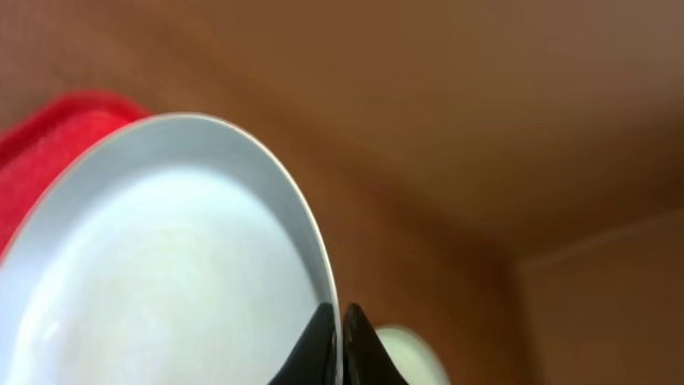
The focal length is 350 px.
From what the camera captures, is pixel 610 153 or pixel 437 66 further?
pixel 610 153

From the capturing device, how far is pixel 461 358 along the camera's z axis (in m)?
0.544

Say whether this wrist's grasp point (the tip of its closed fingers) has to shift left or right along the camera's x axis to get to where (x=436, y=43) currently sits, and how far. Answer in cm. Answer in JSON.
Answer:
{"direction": "right", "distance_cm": 14.2}

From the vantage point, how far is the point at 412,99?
22.64 inches

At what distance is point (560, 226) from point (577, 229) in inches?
1.55

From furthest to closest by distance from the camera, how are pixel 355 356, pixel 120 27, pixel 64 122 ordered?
pixel 120 27
pixel 64 122
pixel 355 356

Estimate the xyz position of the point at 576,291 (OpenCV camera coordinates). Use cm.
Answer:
(50.0, 21.1, 72.2)

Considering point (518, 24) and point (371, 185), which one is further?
point (371, 185)

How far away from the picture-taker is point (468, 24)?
0.477m

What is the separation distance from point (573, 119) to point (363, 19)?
377 millimetres

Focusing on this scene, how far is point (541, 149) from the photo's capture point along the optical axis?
612mm

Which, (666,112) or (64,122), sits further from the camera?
(666,112)

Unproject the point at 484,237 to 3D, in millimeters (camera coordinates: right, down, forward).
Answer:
(341, 109, 808)

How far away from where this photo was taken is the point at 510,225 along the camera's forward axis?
0.769 m

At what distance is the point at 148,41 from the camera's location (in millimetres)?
444

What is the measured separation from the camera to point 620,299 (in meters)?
0.661

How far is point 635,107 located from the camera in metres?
0.533

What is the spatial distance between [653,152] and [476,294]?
0.391 metres

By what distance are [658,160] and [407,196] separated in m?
0.436

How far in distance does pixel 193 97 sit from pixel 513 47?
0.448 m

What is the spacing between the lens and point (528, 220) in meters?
0.753

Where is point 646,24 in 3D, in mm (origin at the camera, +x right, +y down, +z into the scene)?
(400, -218, 448)

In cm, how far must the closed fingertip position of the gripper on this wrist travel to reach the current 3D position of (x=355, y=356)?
3.1

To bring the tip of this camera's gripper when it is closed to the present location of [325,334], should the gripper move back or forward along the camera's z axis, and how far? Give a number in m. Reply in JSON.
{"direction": "back", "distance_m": 0.022}

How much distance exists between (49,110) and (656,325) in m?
0.929

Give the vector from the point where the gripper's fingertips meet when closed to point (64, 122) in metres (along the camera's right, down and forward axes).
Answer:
(-0.258, -0.099, 0.228)

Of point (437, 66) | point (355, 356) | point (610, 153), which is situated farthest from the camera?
point (610, 153)
